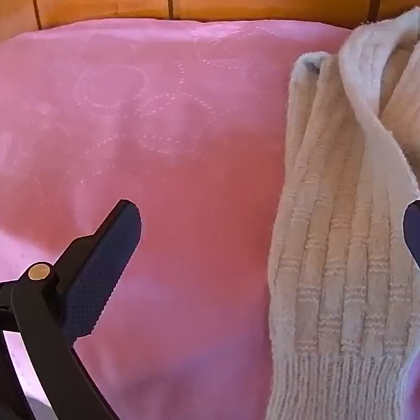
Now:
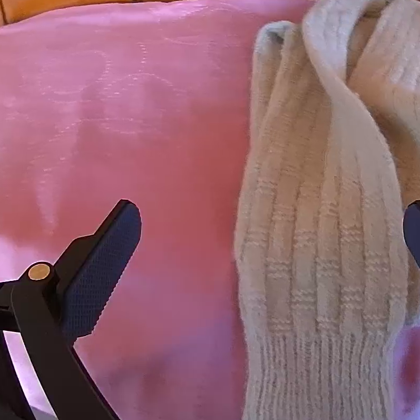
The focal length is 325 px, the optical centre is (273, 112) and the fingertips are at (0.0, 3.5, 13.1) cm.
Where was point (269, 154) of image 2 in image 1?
[305, 184]
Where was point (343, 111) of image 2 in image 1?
[375, 145]
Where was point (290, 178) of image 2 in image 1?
[324, 209]
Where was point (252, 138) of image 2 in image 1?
[288, 167]
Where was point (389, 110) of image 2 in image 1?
[419, 149]
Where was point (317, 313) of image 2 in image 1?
[341, 336]
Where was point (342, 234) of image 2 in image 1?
[370, 265]
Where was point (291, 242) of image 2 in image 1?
[322, 269]
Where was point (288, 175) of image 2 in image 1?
[322, 205]
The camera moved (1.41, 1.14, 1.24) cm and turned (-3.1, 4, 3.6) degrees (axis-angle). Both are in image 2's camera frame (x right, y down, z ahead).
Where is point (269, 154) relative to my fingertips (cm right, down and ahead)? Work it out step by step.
Match in image 1: (305, 184)
Lens distortion: small
Without the rotation = (305, 184) rotated by (3.1, -4, -3.6) degrees = (286, 164)
Disparity in x = 286 - 269 = 17 px
Pixels from centre = 286 - 273 = 13 px
Depth = (focal length * move right - pixels from centre * move ahead) / disparity = (325 * 1.41 - 13 * 1.24) / 17 = (458.25 - 16.12) / 17 = 442.13 / 17 = 26.0 cm
Right of the camera = (x - centre x) * depth / focal length = (269 - 273) * 26.0 / 325 = -0.3 cm
Down from the camera = (y - centre y) * depth / focal length = (154 - 112) * 26.0 / 325 = 3.4 cm
From the fingertips = (right, down, depth) - fingertips = (-0.3, 3.4, 26.0) - (0.0, 3.5, 13.1) = (-0.3, -0.1, 12.9) cm
Would closing now pinch that exact spot? no
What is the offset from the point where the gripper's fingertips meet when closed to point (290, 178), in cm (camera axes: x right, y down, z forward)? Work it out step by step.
Match in image 1: (324, 209)
Lens distortion: too large to triangulate
Depth: about 25.2 cm
Right of the camera = (x - centre x) * depth / focal length = (290 - 273) * 25.2 / 325 = 1.3 cm
Down from the camera = (y - centre y) * depth / focal length = (178 - 112) * 25.2 / 325 = 5.1 cm
From the fingertips = (right, down, depth) - fingertips = (1.3, 5.1, 25.2) - (0.0, 3.5, 13.1) = (1.3, 1.6, 12.1) cm
Would closing now pinch that exact spot? no
